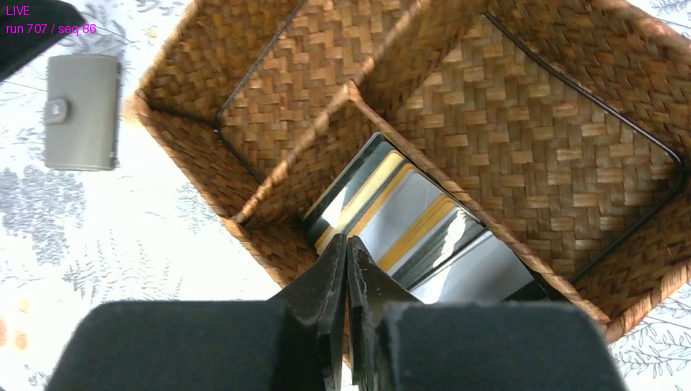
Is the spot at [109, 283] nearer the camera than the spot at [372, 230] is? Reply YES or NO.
NO
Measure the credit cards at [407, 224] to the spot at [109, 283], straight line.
28.9cm
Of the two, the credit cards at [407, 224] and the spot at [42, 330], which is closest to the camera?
the credit cards at [407, 224]
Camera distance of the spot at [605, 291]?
15.9cm
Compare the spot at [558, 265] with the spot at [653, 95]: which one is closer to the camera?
the spot at [653, 95]
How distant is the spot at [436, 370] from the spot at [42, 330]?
47.4cm
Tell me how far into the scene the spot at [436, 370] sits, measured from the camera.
3.0cm
